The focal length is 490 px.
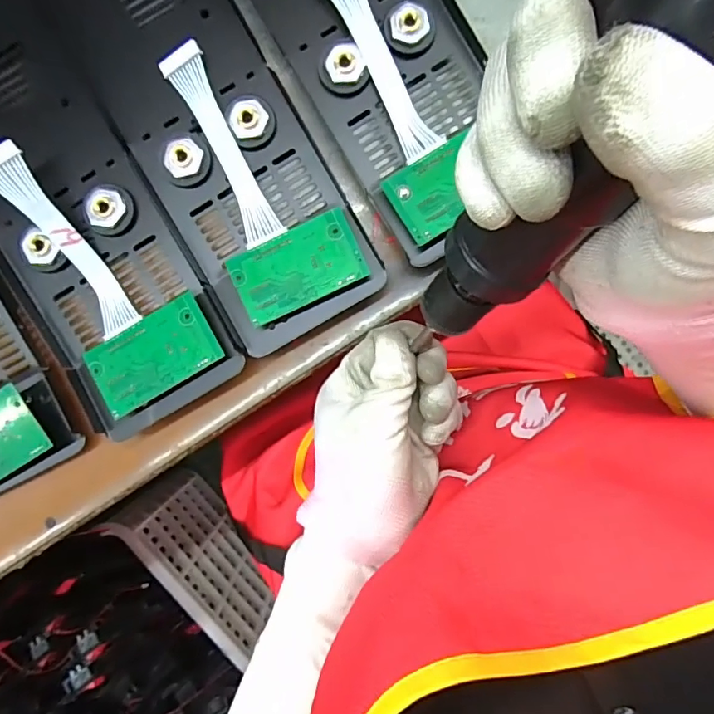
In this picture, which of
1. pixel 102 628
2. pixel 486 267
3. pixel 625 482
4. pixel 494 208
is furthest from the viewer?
pixel 102 628

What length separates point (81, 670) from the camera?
2.063ft

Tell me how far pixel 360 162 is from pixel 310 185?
3.3 centimetres

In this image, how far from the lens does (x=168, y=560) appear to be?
808mm

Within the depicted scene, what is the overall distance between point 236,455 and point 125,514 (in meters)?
0.453

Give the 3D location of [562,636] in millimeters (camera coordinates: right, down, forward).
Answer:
(71, 96, 170)

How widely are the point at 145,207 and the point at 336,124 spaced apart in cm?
12.3

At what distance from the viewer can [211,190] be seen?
0.293m

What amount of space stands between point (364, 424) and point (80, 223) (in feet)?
0.683

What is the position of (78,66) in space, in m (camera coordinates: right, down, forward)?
(-0.165, -0.172, 0.292)

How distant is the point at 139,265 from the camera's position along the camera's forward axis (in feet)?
0.977

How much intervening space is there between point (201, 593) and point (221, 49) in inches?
32.23

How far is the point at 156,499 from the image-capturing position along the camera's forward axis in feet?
2.973

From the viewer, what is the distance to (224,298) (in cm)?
30.0

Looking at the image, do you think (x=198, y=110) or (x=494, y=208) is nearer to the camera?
(x=494, y=208)

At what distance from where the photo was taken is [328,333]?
31.1cm

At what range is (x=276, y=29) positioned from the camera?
28.9 centimetres

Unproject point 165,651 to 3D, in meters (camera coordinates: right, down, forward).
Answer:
(-0.294, 0.453, 0.757)

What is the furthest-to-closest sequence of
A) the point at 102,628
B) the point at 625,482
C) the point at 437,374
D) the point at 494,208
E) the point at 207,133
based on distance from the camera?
the point at 102,628 → the point at 207,133 → the point at 437,374 → the point at 625,482 → the point at 494,208

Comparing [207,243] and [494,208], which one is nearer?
[494,208]

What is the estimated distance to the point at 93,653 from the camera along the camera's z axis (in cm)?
62.4

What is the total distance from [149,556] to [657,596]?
2.513ft

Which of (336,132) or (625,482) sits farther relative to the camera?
(336,132)
